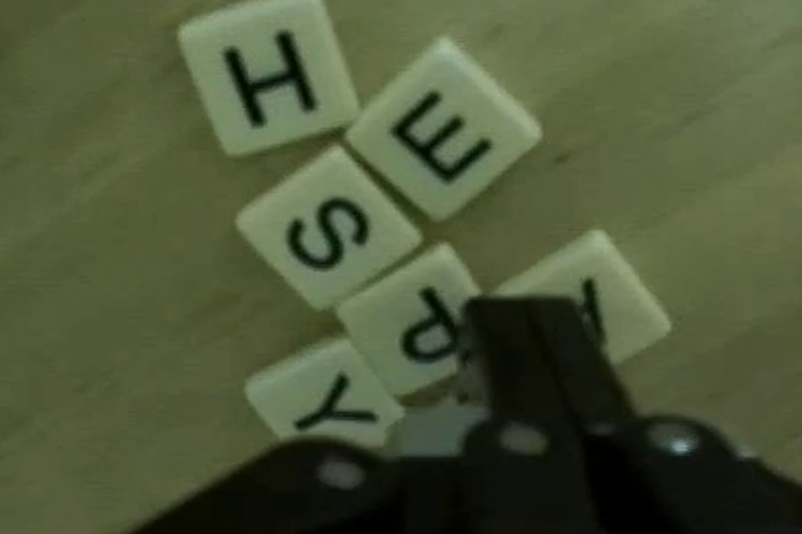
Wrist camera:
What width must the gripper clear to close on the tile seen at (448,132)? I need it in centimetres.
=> 1.9 centimetres
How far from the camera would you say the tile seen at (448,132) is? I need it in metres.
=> Roughly 0.169 metres.
